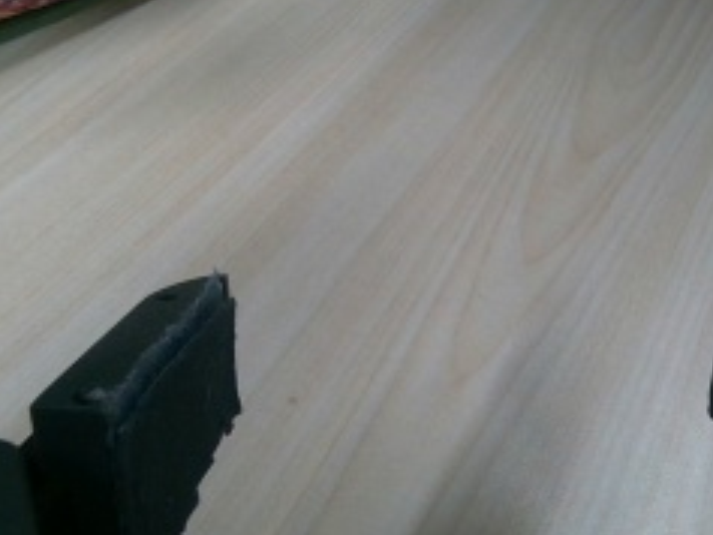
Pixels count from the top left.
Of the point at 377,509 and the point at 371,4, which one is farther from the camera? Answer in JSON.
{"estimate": "point at 371,4"}
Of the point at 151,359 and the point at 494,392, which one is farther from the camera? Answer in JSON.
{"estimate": "point at 494,392"}
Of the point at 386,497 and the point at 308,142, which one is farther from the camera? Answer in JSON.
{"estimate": "point at 308,142"}
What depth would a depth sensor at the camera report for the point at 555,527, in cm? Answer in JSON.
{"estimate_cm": 13.2}
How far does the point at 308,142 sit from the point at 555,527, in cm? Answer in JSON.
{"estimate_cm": 11.6}
